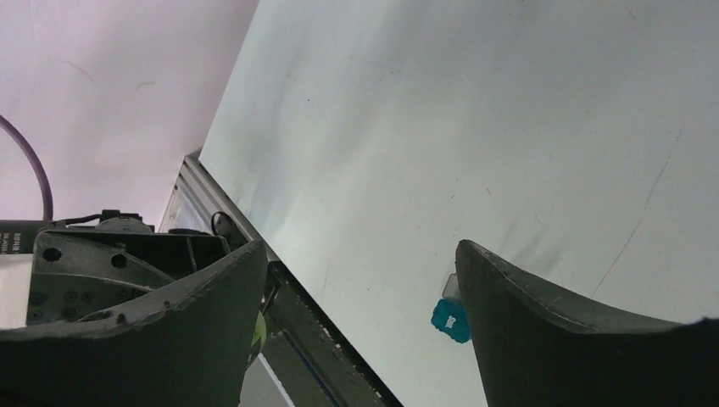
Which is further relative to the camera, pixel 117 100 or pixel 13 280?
pixel 117 100

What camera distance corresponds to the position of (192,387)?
0.086 metres

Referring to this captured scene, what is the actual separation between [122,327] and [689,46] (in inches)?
15.02

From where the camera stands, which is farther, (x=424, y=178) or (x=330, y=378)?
(x=330, y=378)

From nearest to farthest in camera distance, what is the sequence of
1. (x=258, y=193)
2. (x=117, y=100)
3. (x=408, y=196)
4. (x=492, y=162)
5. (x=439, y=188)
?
(x=492, y=162) < (x=439, y=188) < (x=408, y=196) < (x=258, y=193) < (x=117, y=100)

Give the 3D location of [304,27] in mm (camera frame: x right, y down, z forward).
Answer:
(-89, -275, 562)

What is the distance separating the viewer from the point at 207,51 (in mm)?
685

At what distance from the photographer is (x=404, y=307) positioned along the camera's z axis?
405 mm

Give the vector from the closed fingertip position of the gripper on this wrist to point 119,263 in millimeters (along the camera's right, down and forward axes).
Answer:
(-138, 16, 56)

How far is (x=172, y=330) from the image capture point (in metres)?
0.077

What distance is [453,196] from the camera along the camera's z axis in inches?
14.97

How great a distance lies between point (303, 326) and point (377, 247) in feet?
0.546

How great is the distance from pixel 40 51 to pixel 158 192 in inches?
12.32

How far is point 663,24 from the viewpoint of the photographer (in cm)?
28.2

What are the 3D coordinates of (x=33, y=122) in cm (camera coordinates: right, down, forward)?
(-52.9, -13.3, 58.1)

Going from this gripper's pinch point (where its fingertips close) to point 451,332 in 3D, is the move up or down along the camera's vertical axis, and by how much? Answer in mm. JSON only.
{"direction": "down", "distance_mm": 103}

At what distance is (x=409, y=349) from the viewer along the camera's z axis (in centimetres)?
39.6

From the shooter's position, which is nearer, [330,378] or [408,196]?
[408,196]

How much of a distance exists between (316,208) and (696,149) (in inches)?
15.58

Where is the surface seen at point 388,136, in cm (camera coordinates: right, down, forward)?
(3.2, -8.3, 44.0)

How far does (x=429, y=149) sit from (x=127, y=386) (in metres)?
0.370

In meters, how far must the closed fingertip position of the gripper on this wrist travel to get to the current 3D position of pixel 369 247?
0.296

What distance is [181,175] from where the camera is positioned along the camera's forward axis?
30.36 inches

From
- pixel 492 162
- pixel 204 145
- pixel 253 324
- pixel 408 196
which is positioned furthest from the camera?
pixel 204 145

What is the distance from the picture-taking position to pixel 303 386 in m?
0.486

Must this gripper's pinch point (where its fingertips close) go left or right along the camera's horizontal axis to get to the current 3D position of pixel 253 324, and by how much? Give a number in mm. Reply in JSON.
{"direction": "left", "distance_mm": 39}

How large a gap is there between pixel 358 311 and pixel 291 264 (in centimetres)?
13.8
